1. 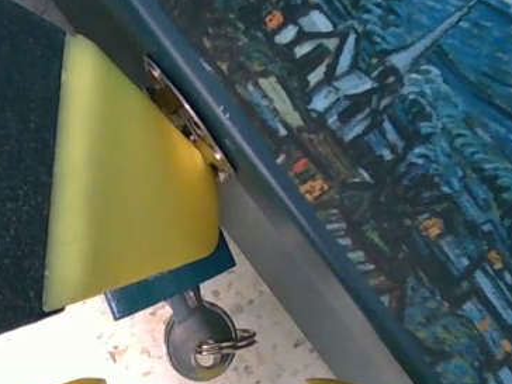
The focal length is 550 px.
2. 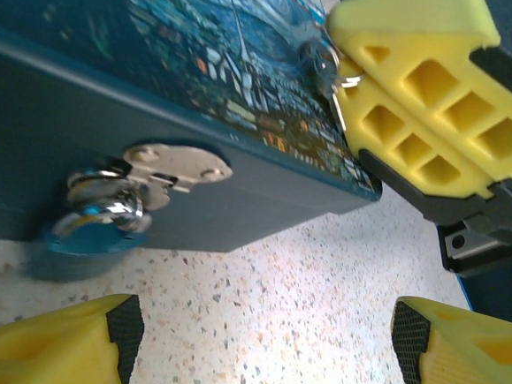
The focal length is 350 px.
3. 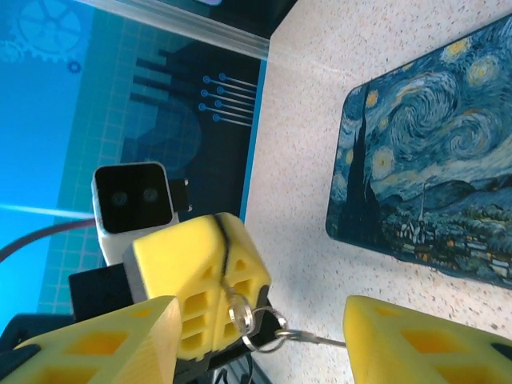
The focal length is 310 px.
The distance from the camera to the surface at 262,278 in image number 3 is 13 centimetres.
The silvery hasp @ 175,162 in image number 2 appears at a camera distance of 7 centimetres.
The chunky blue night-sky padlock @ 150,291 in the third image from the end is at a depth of 9 centimetres.
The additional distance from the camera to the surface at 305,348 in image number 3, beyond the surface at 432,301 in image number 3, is 16 centimetres.
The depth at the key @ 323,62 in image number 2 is 9 centimetres.
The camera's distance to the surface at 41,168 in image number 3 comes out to 66 centimetres.
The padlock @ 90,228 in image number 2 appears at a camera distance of 8 centimetres.
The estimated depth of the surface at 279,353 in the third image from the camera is 46 centimetres.
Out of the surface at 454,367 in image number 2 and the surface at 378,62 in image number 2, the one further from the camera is the surface at 378,62 in image number 2.
